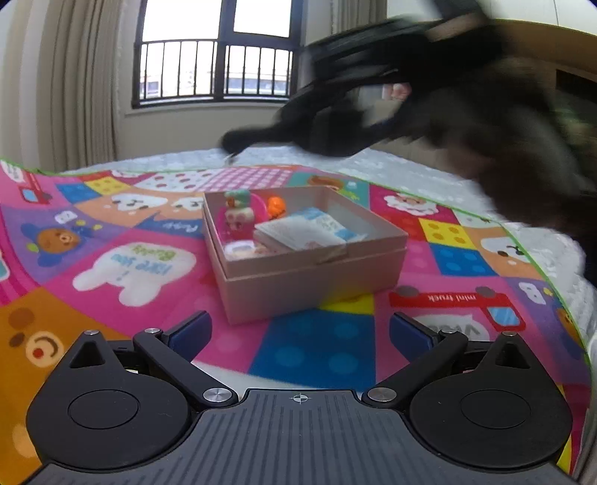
> Pick the farther one: the pink box at x=313, y=276 or the play mat at x=112, y=261.
The play mat is the more distant one.
> Between the pink box at x=313, y=276 and the play mat at x=112, y=261, how far is it?
Approximately 0.256 meters.
> Does the camera see the spot at x=235, y=170 at a greater distance than the spot at x=137, y=153?
no
> quick check: the spot at x=250, y=106 or the spot at x=384, y=200 closer to cam?
Going with the spot at x=384, y=200.
